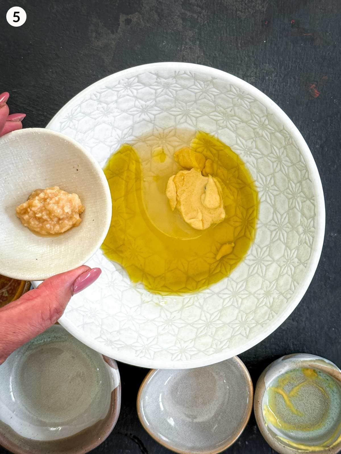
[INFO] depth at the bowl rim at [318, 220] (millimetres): 422
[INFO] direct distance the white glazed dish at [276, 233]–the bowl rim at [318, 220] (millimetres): 38
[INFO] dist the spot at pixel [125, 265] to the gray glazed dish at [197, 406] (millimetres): 128
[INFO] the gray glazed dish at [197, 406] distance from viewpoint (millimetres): 500
